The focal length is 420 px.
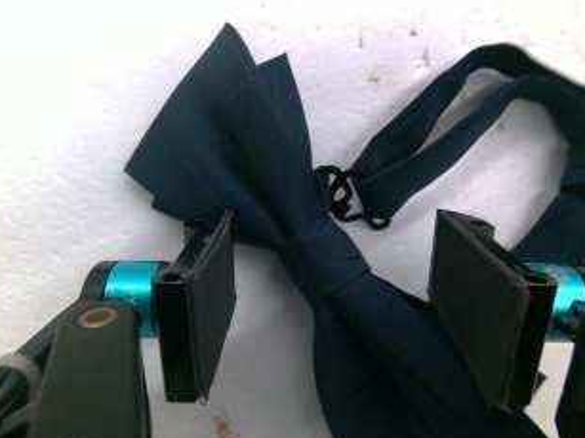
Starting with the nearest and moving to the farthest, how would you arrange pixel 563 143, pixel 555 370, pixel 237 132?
1. pixel 237 132
2. pixel 555 370
3. pixel 563 143

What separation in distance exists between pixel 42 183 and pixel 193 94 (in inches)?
2.43

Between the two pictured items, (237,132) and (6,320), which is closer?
(237,132)

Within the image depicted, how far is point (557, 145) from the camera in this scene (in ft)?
0.412

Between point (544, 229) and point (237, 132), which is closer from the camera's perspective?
point (237, 132)

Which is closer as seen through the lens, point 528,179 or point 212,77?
point 212,77

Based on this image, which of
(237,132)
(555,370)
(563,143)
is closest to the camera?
(237,132)

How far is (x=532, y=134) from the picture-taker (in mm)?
126

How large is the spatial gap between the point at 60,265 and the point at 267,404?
0.069 m

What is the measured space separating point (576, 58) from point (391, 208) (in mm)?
82

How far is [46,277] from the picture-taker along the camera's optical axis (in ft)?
0.377

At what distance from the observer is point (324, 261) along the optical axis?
0.084 meters

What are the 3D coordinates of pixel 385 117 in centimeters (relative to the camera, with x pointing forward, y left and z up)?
(12.5, -2.8, 3.1)

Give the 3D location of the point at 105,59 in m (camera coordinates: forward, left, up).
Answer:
(0.125, 0.056, 0.048)

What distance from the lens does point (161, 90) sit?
0.124 meters

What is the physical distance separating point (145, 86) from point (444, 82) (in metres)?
0.089

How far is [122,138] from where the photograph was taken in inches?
4.78

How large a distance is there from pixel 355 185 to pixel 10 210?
0.097 m

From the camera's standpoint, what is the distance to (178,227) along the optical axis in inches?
4.64

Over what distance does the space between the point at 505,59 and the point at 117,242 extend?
0.128 m

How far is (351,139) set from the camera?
0.124m

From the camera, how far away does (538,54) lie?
0.130m

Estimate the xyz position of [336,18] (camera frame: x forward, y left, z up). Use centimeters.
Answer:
(12.9, -1.4, 6.3)
